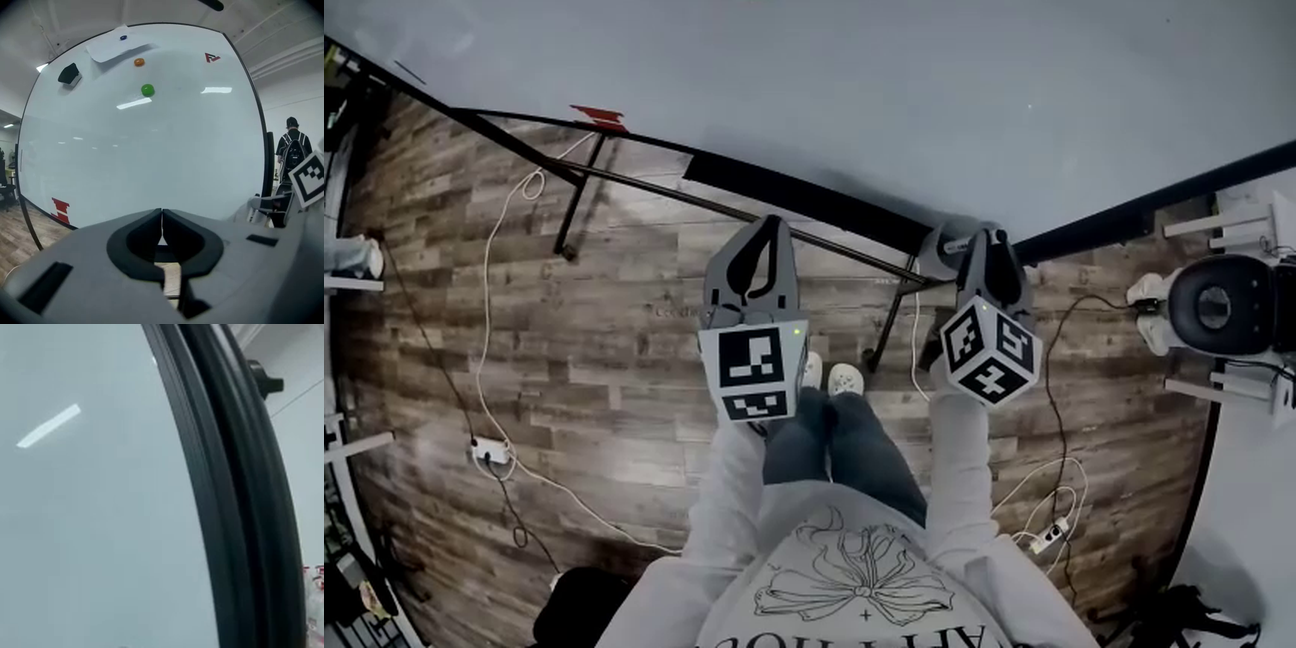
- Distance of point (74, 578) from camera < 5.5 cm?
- no
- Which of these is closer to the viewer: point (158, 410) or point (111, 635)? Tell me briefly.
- Going with point (111, 635).
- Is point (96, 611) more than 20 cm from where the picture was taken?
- no
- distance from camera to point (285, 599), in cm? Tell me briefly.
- The depth is 9.1 cm.
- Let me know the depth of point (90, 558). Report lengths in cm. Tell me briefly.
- 10.3 cm.
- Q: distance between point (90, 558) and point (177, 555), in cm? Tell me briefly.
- Roughly 4.3 cm.
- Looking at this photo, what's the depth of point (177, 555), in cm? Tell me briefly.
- Somewhere near 10.3 cm.
